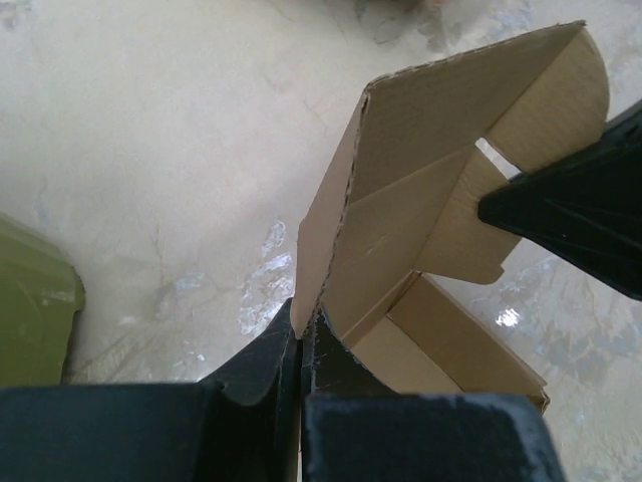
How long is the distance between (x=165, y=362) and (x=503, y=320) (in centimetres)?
25.9

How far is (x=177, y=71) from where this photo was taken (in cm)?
35.3

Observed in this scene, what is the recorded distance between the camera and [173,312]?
11.66 inches

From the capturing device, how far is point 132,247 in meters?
0.308

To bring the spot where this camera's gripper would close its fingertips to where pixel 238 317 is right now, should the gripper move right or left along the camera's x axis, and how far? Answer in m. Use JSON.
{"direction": "left", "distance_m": 0.060}

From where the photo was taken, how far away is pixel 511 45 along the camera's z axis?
11.5 cm

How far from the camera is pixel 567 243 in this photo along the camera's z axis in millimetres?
170

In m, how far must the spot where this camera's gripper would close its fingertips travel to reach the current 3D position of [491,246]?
0.117

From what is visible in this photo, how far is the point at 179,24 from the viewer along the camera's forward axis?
0.367m

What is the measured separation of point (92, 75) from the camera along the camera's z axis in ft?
1.143

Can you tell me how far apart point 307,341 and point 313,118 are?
27.9cm

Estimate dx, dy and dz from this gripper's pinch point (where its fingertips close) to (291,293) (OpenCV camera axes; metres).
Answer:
(-0.020, 0.014, 0.155)

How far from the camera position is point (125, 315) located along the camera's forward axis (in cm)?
29.4

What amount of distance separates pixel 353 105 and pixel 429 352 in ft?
0.724

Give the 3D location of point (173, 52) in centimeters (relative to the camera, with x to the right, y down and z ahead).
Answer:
(-14.3, -17.7, 35.8)

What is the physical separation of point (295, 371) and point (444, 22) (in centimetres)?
40.2

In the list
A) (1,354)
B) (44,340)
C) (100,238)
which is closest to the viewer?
(1,354)

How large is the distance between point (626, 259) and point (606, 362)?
0.647 feet

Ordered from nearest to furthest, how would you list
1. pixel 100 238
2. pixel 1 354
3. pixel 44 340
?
pixel 1 354
pixel 44 340
pixel 100 238

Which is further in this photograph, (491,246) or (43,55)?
(43,55)

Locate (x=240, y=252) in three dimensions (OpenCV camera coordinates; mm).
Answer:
(-69, 7, 311)

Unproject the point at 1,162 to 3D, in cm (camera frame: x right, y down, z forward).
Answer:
(-27.2, -6.9, 32.3)

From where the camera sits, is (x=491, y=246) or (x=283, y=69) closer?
(x=491, y=246)

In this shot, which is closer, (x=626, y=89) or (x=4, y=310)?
(x=4, y=310)

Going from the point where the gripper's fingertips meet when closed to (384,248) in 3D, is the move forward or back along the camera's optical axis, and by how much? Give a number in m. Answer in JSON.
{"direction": "forward", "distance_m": 0.035}

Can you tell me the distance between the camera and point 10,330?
0.203 meters

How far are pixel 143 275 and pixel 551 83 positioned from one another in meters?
0.289
